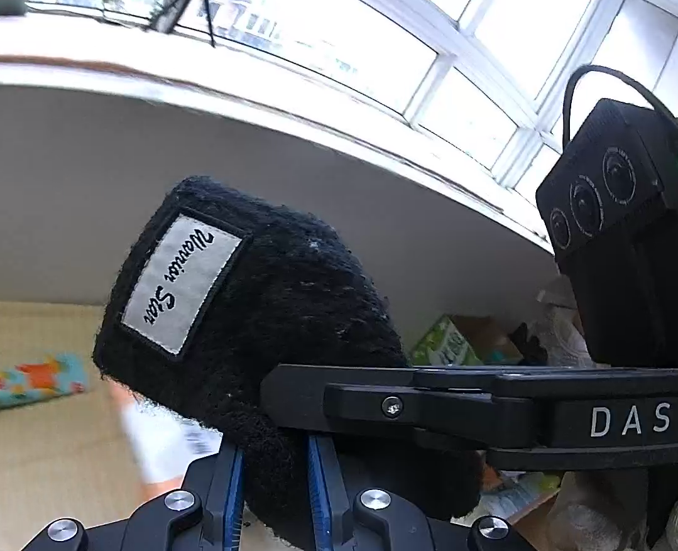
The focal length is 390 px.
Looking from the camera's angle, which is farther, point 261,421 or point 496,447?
point 261,421

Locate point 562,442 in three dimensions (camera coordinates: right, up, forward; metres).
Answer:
(0.048, -0.032, 0.066)

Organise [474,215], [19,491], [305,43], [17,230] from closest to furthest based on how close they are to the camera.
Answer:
[19,491] → [17,230] → [474,215] → [305,43]

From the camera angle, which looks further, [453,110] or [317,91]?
[453,110]

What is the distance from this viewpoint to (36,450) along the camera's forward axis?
173 mm

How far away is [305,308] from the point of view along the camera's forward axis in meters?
0.115

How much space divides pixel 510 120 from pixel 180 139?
1.735 meters

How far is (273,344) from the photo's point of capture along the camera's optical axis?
113mm

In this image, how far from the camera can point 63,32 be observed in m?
0.340

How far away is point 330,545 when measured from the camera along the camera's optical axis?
6.5 centimetres

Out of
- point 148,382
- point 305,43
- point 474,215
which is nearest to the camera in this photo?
point 148,382

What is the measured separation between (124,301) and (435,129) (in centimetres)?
149.3

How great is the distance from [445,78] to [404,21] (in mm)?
312

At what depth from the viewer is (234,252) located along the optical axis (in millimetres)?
112

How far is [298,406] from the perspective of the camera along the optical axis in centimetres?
10.7

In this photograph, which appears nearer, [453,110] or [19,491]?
[19,491]

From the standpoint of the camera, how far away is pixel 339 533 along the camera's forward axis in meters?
0.067

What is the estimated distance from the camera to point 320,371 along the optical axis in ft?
0.357

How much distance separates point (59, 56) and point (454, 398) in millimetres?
329

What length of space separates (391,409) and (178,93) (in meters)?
0.255

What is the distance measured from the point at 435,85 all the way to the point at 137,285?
4.517 feet

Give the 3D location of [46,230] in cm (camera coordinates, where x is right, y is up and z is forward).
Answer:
(-20.9, 4.0, 22.2)

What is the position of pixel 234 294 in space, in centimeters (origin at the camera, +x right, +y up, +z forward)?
(-3.1, -0.6, 11.2)
